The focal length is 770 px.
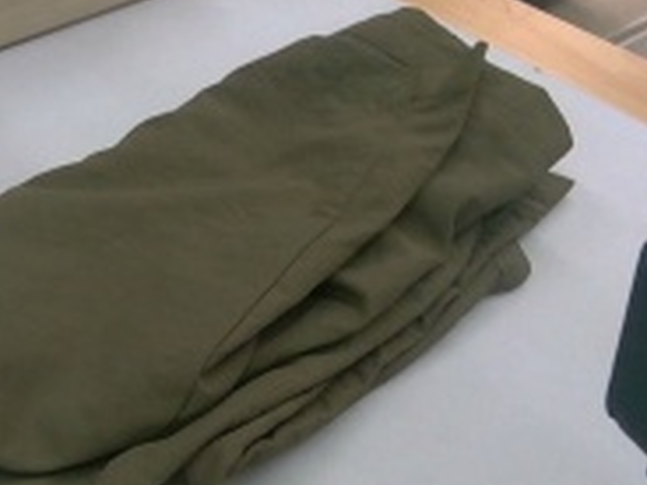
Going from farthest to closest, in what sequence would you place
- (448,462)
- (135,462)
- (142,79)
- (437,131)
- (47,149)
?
1. (142,79)
2. (47,149)
3. (437,131)
4. (448,462)
5. (135,462)

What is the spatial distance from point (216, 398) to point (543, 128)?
6.99 inches

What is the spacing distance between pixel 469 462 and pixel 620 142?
220 mm

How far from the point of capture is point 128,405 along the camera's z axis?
0.223m

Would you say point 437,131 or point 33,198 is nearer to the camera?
point 33,198

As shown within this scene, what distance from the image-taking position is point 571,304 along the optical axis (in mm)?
333

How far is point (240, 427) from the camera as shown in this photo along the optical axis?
234 mm

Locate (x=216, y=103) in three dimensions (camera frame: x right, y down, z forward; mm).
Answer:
(-51, -65, 357)

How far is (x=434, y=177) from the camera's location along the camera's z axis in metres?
0.311

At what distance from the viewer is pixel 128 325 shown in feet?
0.823

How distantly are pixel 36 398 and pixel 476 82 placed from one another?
215 mm

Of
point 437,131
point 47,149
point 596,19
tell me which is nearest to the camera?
point 437,131

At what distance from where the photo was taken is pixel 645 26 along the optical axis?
82.66 inches

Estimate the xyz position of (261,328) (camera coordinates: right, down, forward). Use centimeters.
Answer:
(-2.1, 2.8, 24.9)

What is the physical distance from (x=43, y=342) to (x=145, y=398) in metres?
0.046

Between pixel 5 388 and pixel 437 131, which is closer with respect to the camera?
pixel 5 388

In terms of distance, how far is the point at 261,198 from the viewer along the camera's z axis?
304 mm

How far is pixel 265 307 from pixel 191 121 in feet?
0.416

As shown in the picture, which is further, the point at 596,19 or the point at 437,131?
the point at 596,19

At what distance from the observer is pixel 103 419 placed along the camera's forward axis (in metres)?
0.220

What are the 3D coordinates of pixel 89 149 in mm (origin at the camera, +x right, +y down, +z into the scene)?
(-115, -46, 365)

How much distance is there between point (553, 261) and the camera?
35.1 cm

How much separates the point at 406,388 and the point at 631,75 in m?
0.316
